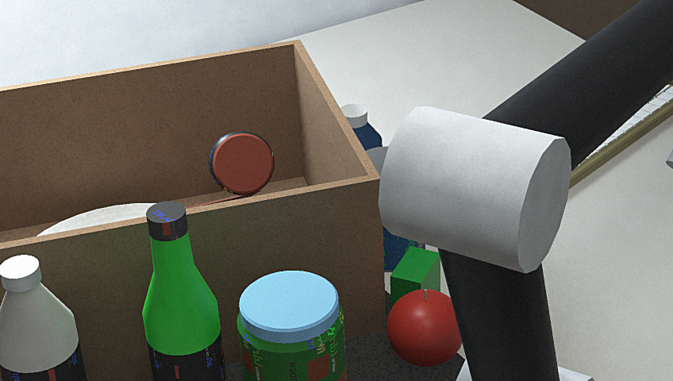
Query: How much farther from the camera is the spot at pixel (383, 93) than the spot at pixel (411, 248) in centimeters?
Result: 38.0 centimetres
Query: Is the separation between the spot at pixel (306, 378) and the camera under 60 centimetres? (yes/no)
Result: no
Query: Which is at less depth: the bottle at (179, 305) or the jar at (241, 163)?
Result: the bottle
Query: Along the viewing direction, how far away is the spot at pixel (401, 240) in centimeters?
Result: 120.5 centimetres
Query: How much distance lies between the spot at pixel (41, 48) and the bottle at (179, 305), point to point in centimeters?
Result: 70.4 centimetres
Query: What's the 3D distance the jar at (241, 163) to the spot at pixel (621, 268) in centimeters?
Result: 39.6 centimetres
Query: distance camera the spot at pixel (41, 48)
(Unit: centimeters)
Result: 153.6 centimetres
